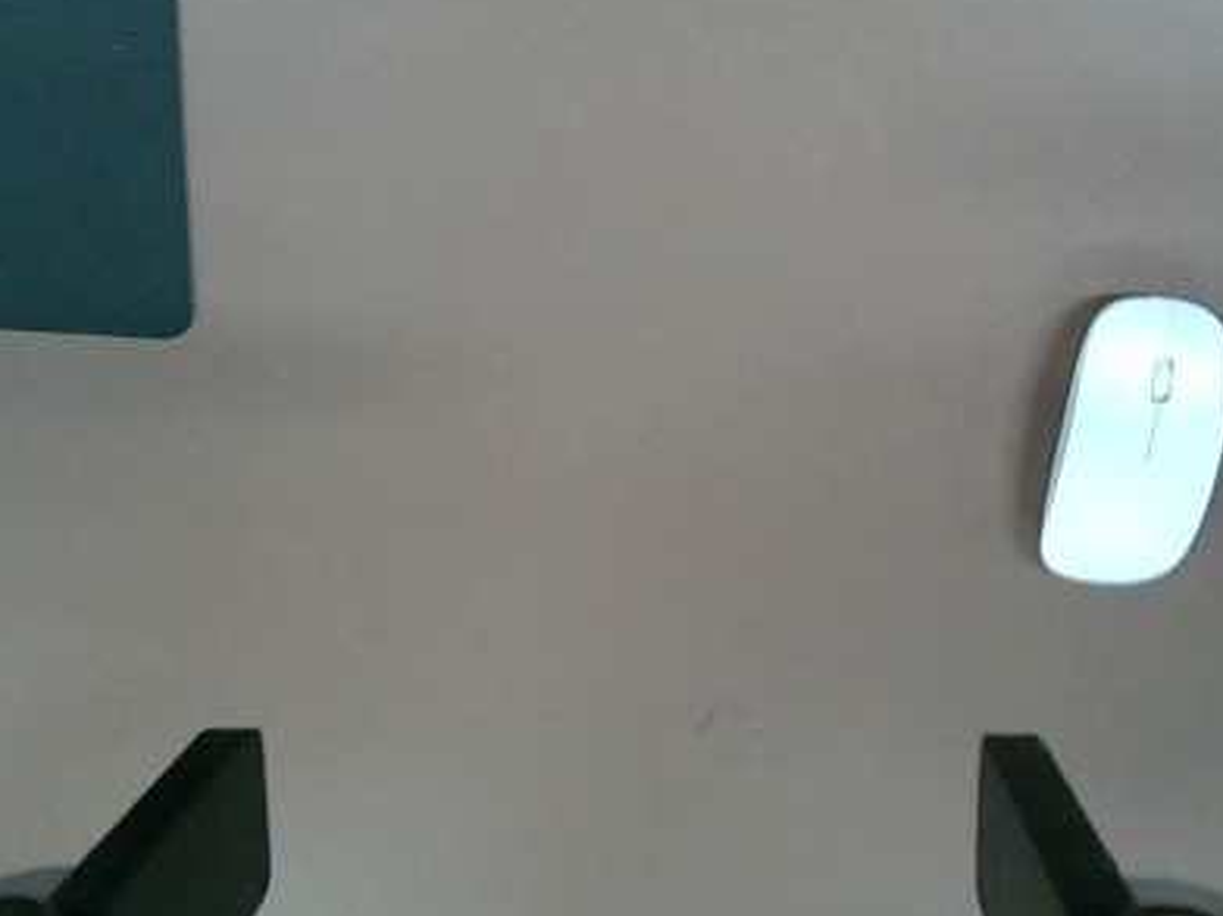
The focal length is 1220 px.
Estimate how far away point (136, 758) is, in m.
0.49
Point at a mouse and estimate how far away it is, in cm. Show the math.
Location: (1136, 467)
Edges: (1109, 582), (1175, 299)
Size in pixels = sqrt((1175 - 1109)^2 + (582 - 299)^2) = 291 px
Physical size: about 10.9 cm
Distance from the camera = focal length * physical size / size in pixels = 1220 * 10.9 / 291 = 45.7 cm
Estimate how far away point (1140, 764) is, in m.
0.50
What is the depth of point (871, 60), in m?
0.41
